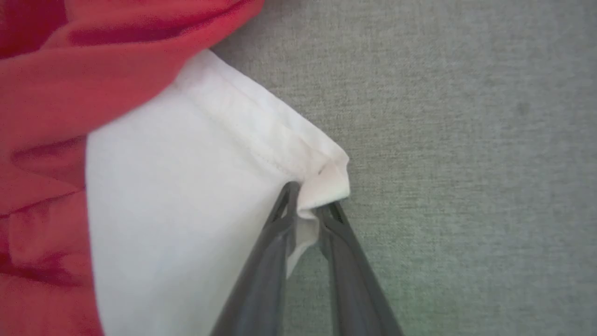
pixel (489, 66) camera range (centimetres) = 9.2
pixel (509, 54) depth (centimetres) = 9.1
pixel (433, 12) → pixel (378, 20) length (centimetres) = 2.4
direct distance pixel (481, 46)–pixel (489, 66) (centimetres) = 0.9
